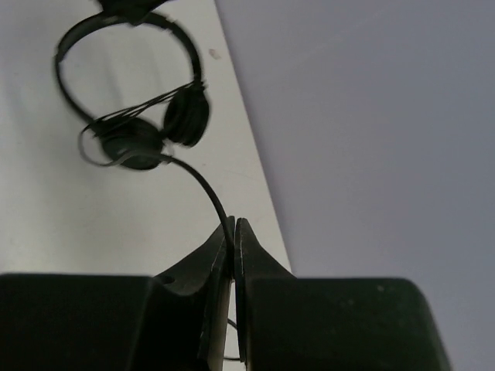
Suppose the headphones gets flicked horizontally so it crosses the whole picture before leaving. Does it go left or right? Answer: right
If a grasp were aimed at the exact centre of this view, on which side of the headphones would the gripper close, left or right? Answer: right
